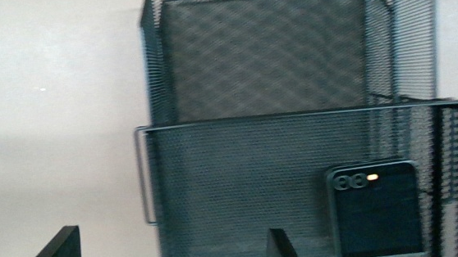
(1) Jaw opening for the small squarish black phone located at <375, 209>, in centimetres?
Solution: Best guess: 7.2cm.
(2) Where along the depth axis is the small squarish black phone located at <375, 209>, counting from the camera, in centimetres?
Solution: Its depth is about 26.1cm.
